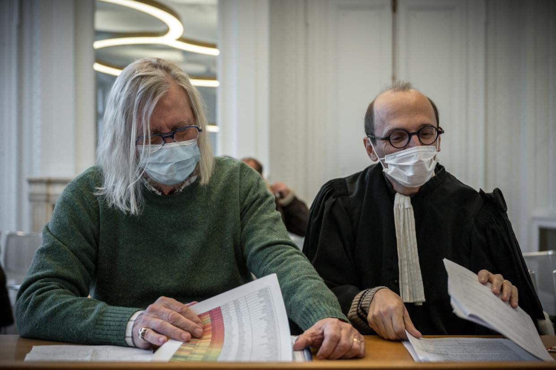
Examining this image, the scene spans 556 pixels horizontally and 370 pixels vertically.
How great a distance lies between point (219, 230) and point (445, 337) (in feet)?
2.50

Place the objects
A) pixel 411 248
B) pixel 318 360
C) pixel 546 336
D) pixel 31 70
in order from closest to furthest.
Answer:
pixel 318 360 < pixel 546 336 < pixel 411 248 < pixel 31 70

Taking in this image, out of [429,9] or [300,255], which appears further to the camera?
[429,9]

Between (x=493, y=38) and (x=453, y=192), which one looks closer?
(x=453, y=192)

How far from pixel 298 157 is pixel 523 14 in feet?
10.1

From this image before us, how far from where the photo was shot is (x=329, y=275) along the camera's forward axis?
5.55 feet

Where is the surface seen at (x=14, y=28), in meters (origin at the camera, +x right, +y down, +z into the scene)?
(-2.80, -1.66, 5.22)

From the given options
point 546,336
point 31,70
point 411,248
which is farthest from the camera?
point 31,70

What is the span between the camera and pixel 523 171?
5660 millimetres

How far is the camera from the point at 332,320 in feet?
3.84

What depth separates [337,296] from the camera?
1552 mm

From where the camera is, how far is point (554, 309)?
2438 mm

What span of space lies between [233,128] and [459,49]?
2.75 metres

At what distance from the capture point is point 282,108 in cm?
563

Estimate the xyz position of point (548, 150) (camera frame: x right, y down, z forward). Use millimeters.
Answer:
(3090, -396, 5613)

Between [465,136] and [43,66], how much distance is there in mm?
4677

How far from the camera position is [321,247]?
5.71 feet

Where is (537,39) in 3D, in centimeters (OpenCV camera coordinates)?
(295, -165, 559)

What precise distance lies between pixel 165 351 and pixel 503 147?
18.2 ft

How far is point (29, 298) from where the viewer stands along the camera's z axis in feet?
4.34

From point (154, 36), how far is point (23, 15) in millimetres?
1364

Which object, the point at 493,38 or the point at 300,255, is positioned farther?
the point at 493,38

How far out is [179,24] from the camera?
5.68 m
